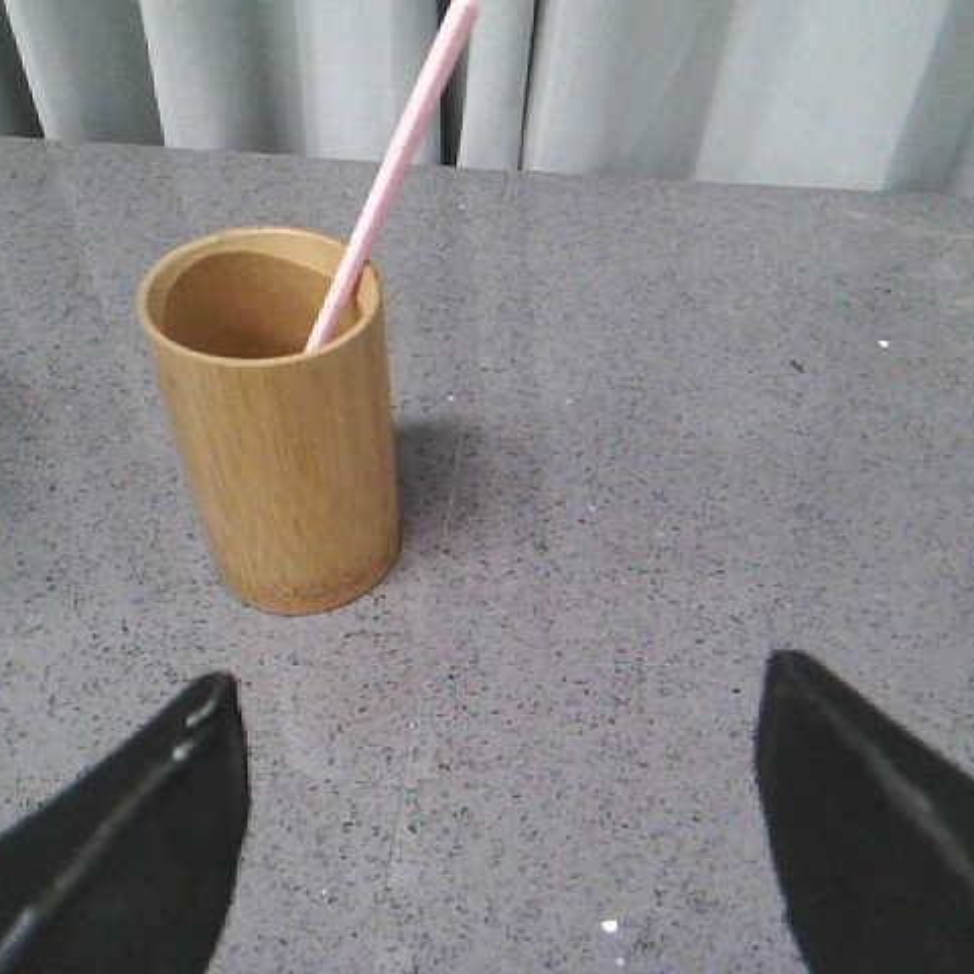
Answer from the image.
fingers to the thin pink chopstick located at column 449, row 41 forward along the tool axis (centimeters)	23.5
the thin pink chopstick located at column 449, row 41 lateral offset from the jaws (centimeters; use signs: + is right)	-1.9
